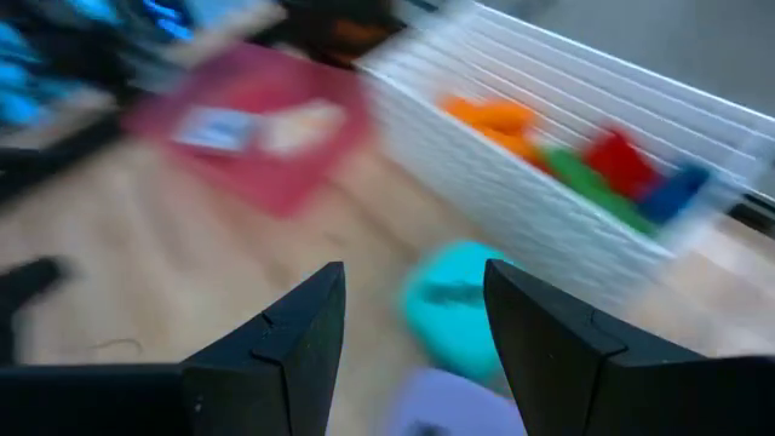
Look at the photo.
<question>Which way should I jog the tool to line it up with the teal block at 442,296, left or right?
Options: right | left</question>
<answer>right</answer>
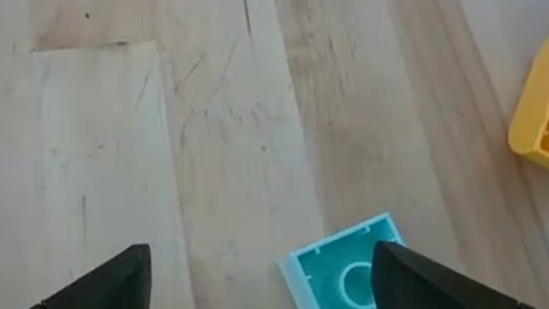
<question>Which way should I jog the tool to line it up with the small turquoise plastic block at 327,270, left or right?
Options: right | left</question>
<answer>right</answer>
